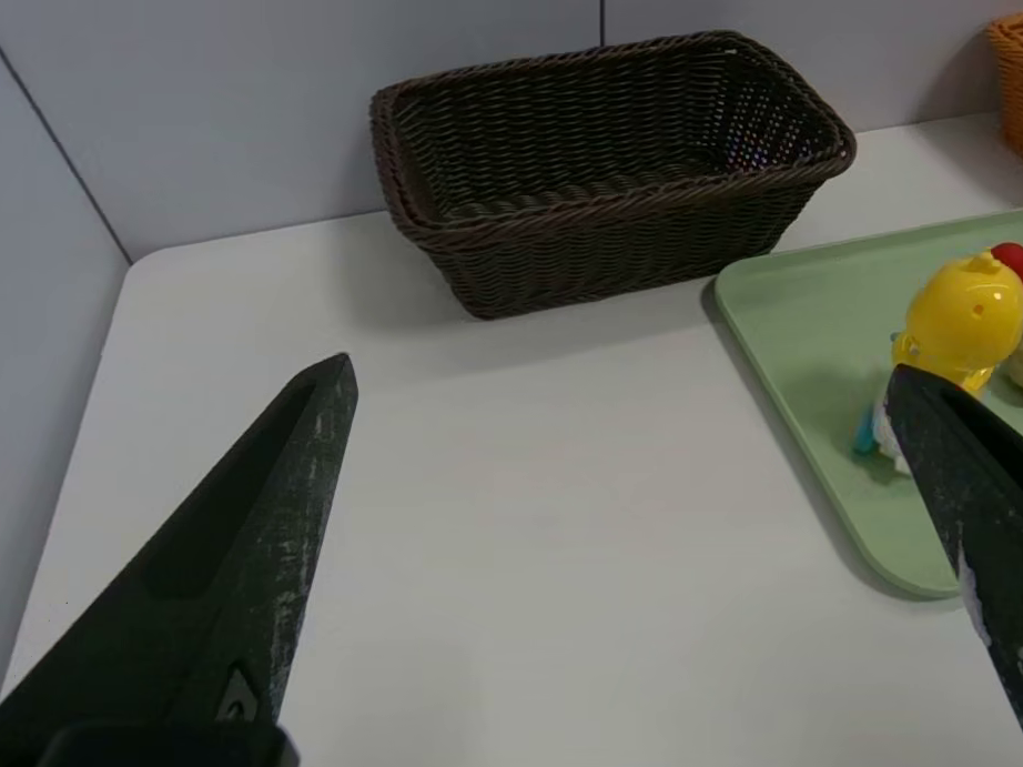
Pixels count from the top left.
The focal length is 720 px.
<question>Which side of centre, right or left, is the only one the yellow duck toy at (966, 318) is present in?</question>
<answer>Right</answer>
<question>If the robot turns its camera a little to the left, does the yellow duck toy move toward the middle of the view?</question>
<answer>No</answer>
